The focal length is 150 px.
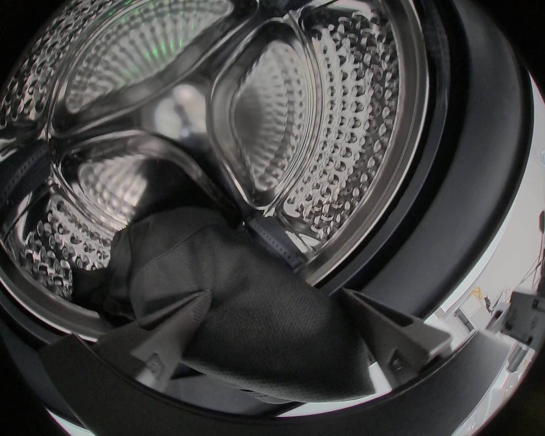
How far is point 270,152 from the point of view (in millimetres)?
267

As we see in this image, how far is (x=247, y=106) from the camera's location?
19.3 cm

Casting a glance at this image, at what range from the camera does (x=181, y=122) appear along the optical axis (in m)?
0.16

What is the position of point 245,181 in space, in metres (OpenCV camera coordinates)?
(-0.049, -0.067, 0.266)

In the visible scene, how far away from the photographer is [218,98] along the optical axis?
6.28 inches

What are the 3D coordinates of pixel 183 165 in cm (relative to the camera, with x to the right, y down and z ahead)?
(-13.1, -7.7, 19.0)

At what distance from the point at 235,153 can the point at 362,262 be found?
22.7 cm

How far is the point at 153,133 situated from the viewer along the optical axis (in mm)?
149

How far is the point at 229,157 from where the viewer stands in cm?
22.2

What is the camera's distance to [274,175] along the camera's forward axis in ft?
0.96

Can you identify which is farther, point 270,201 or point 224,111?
point 270,201

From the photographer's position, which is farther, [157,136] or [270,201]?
[270,201]

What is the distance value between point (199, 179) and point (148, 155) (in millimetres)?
85

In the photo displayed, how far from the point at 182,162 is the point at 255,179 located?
134mm

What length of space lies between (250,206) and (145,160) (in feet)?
0.66

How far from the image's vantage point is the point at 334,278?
118mm

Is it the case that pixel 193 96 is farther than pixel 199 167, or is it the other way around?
pixel 199 167
